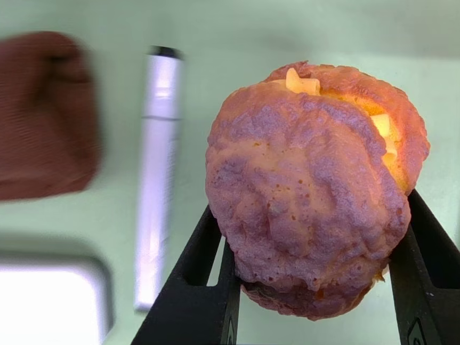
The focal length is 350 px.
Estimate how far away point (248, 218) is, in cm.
8.9
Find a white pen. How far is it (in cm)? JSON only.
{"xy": [164, 63], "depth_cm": 17.9}
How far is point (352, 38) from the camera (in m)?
0.18
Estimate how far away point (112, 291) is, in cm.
22.0
